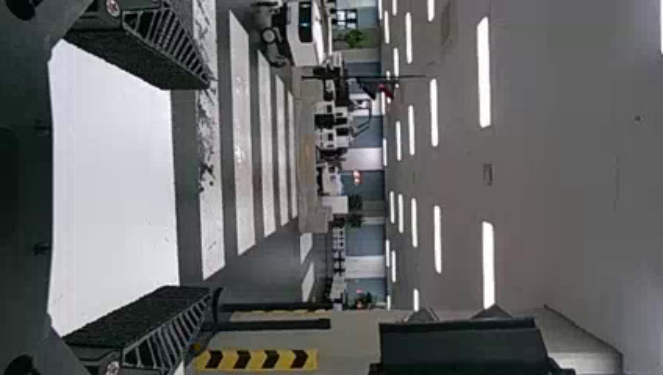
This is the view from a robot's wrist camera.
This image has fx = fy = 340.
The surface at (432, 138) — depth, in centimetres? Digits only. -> 659.2
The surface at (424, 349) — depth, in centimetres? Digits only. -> 149.8
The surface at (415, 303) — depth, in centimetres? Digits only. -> 861.2
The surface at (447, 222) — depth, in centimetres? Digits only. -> 573.9
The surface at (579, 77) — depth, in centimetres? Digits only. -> 239.6
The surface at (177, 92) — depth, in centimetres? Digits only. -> 209.1
